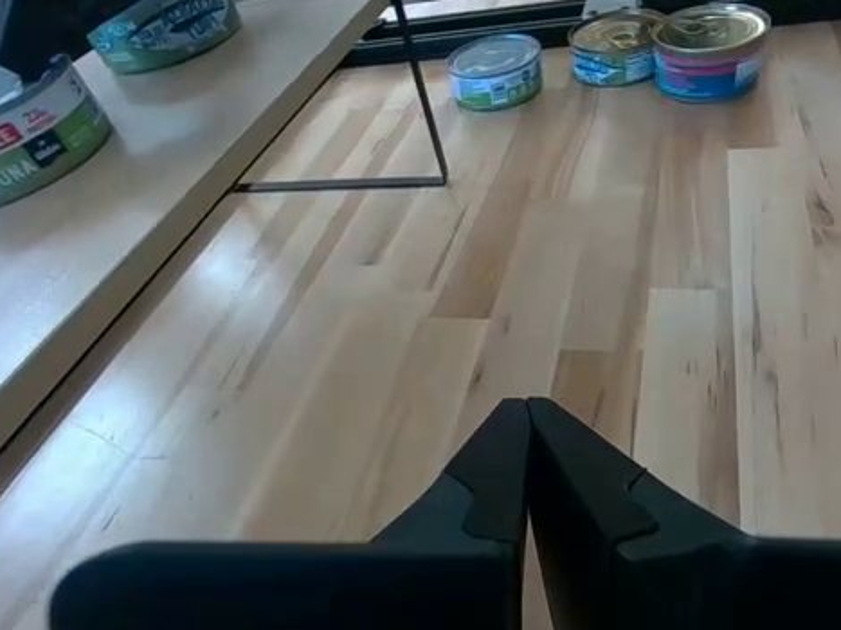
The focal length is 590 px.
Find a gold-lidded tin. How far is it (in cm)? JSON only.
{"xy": [611, 38], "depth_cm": 50.1}
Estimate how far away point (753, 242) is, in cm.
34.2
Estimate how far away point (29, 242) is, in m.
0.210
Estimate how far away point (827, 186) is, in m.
0.362
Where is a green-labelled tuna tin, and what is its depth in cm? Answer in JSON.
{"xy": [496, 65], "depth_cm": 50.8}
